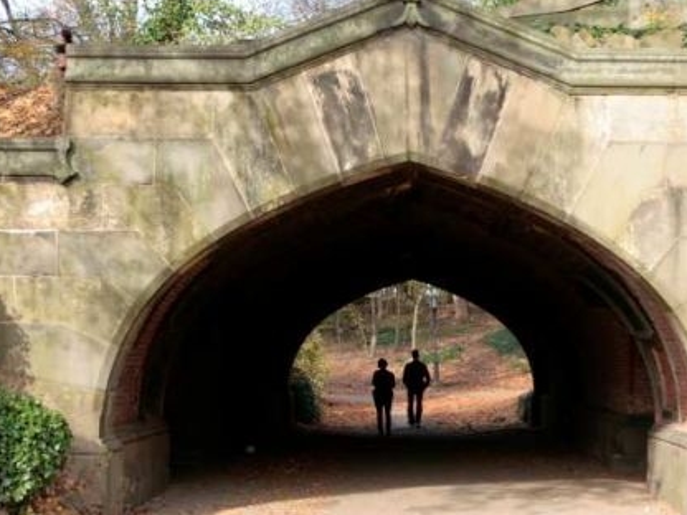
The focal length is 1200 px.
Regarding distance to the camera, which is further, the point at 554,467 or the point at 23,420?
the point at 554,467

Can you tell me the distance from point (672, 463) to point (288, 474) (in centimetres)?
489

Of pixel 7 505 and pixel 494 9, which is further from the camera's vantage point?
pixel 494 9

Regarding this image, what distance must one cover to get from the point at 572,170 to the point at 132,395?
4.32 metres

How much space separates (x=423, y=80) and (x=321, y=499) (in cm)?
459

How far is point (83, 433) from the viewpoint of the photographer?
9446mm

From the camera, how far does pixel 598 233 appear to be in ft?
31.0

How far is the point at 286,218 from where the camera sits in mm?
10940

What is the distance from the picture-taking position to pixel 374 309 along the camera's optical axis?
1783 inches

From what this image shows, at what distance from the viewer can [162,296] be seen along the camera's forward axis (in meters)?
9.84

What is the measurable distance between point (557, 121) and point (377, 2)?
1702 mm

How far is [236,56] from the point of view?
9.33 m

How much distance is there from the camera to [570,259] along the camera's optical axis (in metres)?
12.4

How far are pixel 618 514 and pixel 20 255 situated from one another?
5617mm

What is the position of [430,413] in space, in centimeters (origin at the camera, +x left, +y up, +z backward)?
(-213, -382, -2926)

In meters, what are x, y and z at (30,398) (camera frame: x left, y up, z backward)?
(2.39, -1.08, -9.23)

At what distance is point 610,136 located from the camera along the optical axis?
9427 mm

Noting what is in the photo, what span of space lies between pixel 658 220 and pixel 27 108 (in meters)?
8.03

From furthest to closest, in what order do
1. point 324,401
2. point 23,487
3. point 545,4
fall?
point 324,401 → point 545,4 → point 23,487

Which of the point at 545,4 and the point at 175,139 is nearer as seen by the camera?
the point at 175,139

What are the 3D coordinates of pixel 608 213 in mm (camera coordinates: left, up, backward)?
(-2108, 348, -9431)

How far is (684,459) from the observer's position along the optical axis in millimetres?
10140

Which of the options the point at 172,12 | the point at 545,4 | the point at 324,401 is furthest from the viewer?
the point at 324,401
